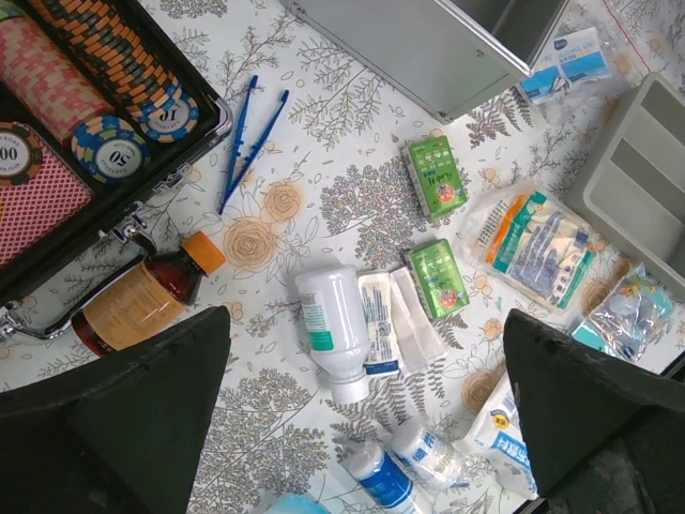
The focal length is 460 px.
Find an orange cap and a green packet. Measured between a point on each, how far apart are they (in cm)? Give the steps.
Orange cap: pixel (198, 245), depth ≈ 30.9 cm
Green packet: pixel (428, 157), depth ≈ 36.8 cm
Difference across the image ≈ 17.8 cm
Depth difference = 36.8 − 30.9 = 5.9 cm
Distance = √(difference across the image² + depth difference²) = √(17.8² + 5.9²) = 18.8 cm
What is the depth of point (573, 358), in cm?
10.1
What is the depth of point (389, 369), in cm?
37.0
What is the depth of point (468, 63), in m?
0.296
